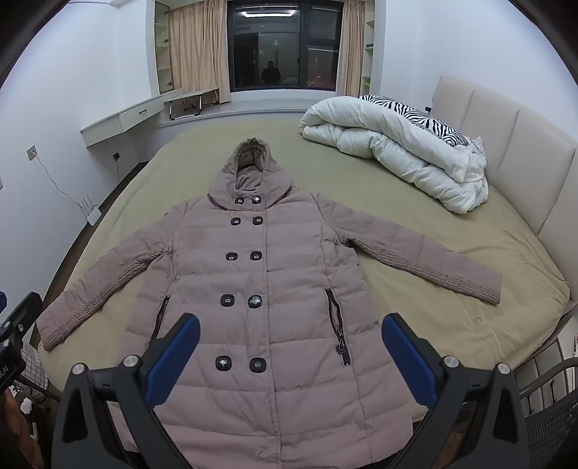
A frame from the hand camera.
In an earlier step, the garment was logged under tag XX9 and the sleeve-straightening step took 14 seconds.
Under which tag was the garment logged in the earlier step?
The garment was logged under tag XX9.
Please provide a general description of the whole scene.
A long, hooded coat is spread out with its sleeves extended on a bed in a pale-walled bedroom. A bundled white duvet and a black-and-white patterned item lie near the upper right of the bed, and a dark window framed by beige curtains is in the background. Black and blue gripper parts are visible along the lower edge of the view.
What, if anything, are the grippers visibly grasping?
Nothing is visibly grasped.
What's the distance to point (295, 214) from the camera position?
559 millimetres.
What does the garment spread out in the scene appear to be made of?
Quilted, padded fabric
